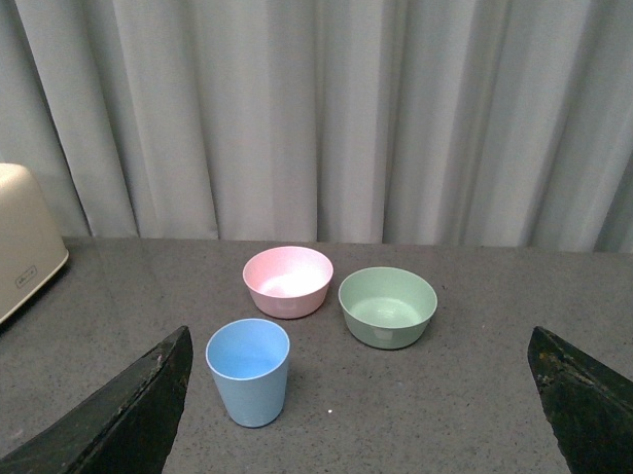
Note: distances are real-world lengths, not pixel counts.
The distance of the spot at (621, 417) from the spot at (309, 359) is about 16.4 inches.
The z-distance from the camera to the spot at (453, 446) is 14.6 inches.
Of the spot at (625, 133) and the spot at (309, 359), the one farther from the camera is the spot at (625, 133).
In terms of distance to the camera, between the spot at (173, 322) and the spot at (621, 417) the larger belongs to the spot at (173, 322).
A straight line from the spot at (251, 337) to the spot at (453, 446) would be 8.5 inches long.
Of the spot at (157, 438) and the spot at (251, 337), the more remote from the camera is the spot at (251, 337).
